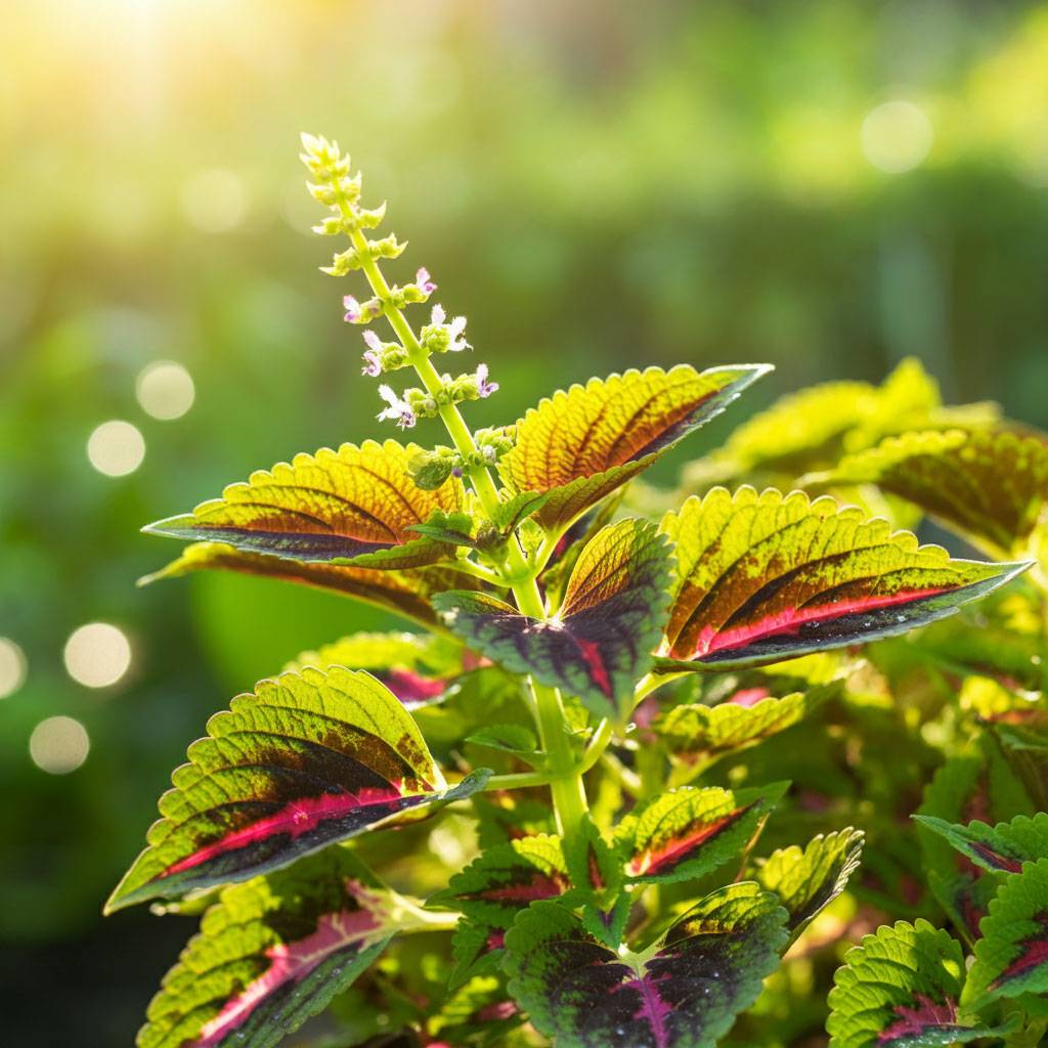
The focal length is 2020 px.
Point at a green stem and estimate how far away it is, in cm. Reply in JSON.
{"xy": [514, 558], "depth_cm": 42.6}
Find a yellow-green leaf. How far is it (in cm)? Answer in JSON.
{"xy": [328, 510], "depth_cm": 43.5}
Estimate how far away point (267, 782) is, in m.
0.419
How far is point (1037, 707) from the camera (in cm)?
47.5
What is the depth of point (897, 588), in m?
0.420
